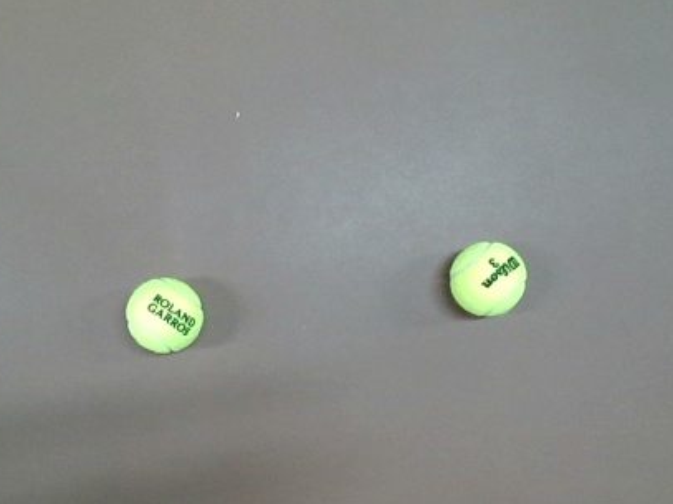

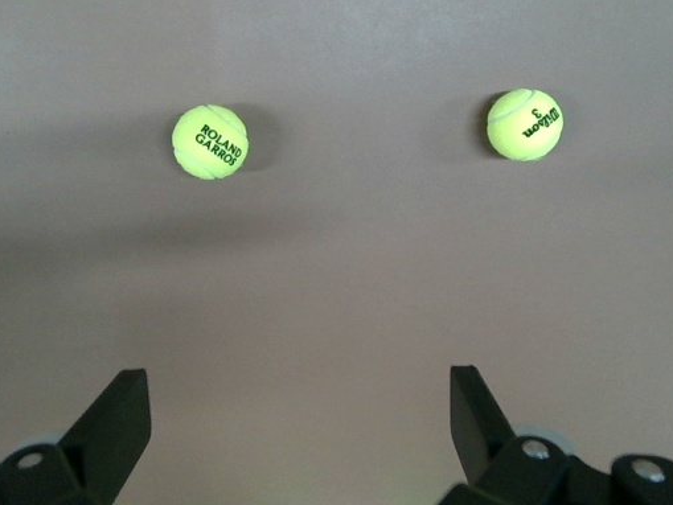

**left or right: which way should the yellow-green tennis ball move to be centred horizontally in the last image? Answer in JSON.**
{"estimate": "left"}

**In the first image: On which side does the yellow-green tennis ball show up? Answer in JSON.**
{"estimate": "left"}

